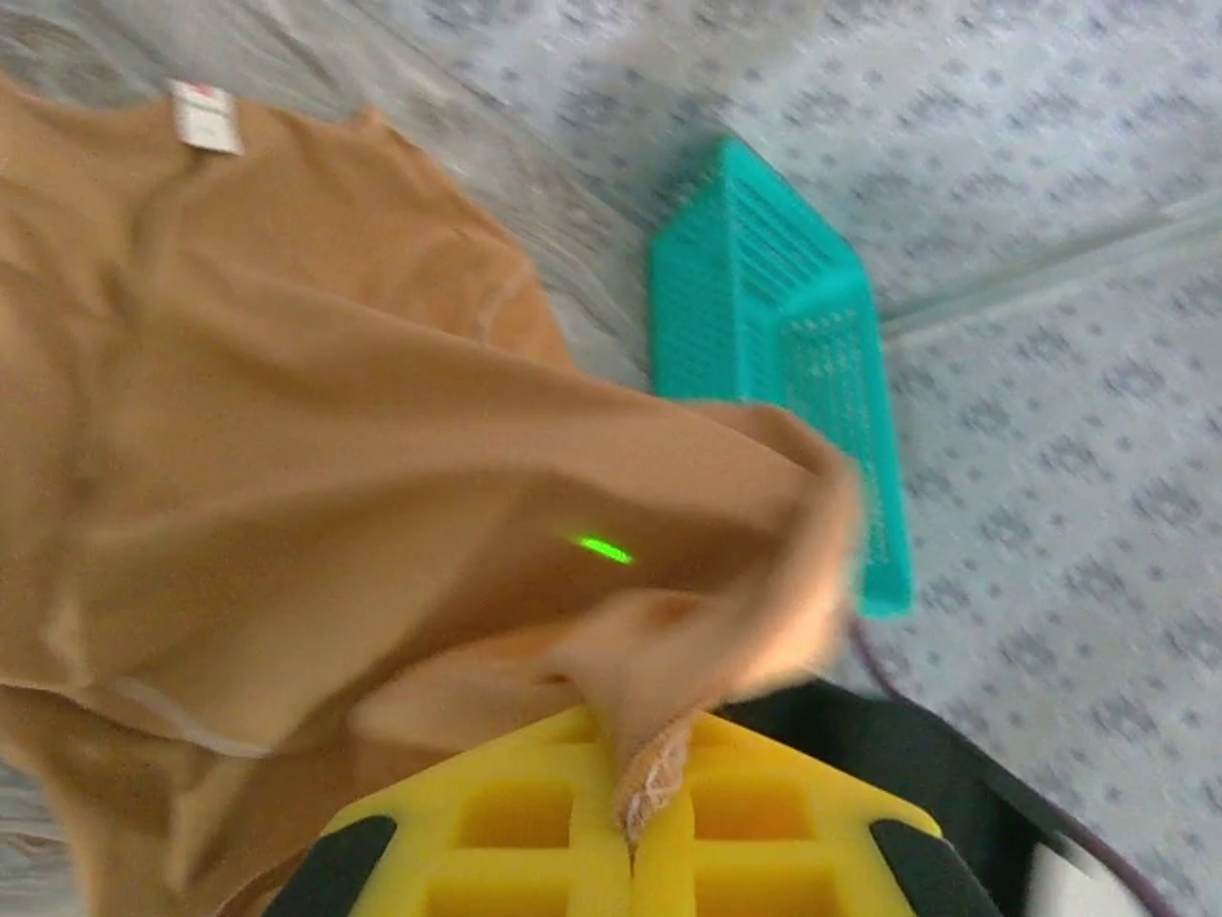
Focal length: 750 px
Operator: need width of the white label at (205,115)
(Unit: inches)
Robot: About 1.1 inches, judging by the image.
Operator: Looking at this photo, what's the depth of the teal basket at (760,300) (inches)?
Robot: About 29.6 inches from the camera.
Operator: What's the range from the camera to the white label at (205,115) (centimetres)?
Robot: Close to 34.1 centimetres.
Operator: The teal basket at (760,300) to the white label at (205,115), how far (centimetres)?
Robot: Roughly 52.9 centimetres.
